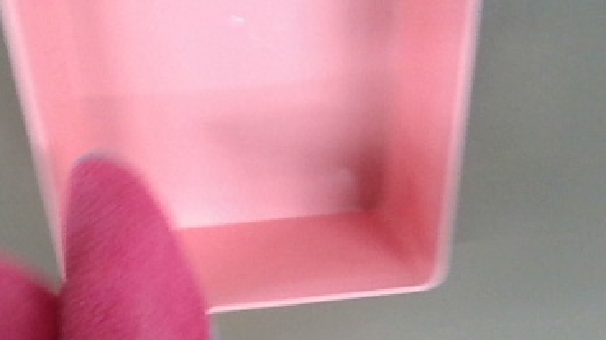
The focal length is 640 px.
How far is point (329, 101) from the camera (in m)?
0.46
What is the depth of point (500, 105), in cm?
47.5
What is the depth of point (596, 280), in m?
0.57
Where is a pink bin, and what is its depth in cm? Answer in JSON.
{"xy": [243, 25], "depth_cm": 43.0}
